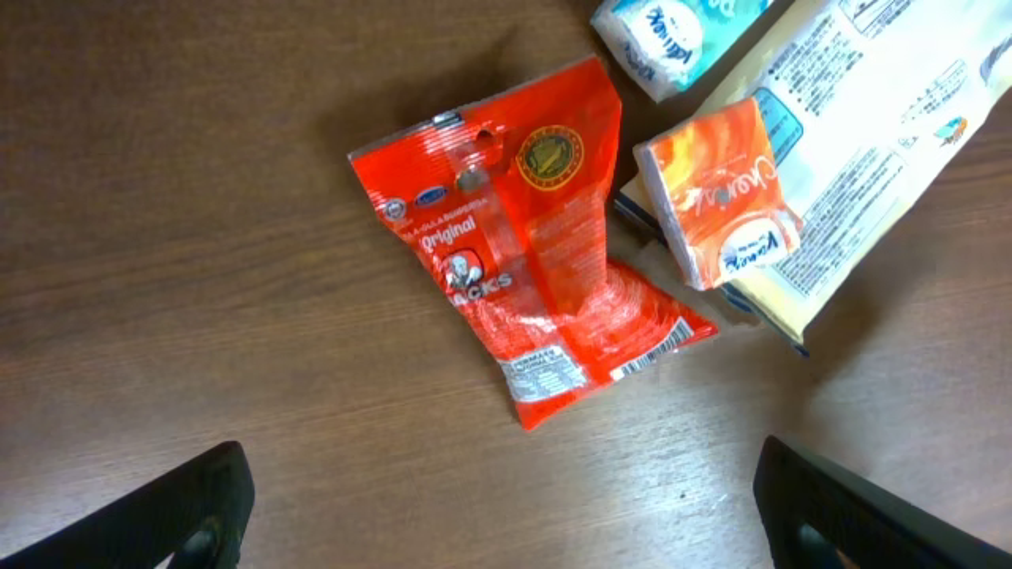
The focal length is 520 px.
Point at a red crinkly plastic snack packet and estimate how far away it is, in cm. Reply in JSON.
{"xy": [486, 182], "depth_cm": 21.6}
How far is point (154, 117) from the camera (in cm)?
22.0
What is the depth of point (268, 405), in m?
0.25
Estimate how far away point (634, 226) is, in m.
0.27
